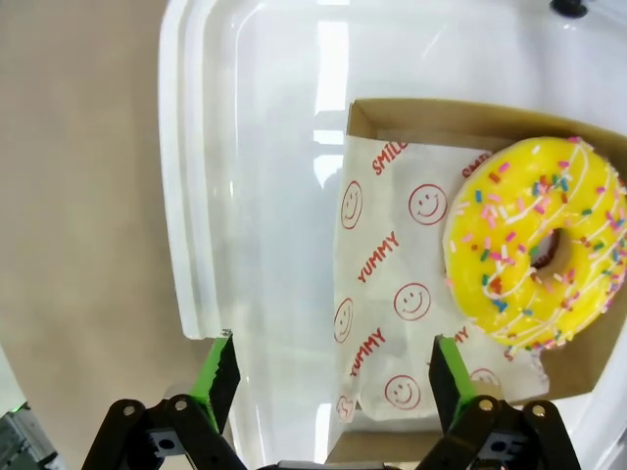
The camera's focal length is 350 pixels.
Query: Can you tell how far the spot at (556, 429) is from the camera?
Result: 7.0 cm
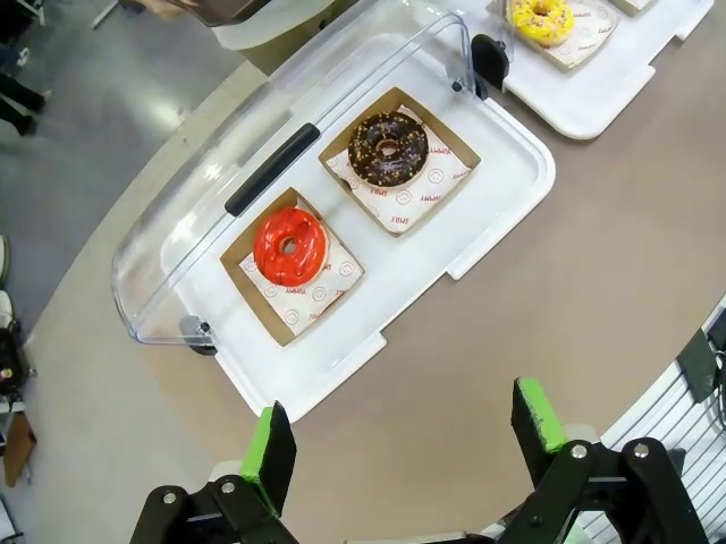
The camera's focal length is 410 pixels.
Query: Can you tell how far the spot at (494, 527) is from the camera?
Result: 50.6 cm
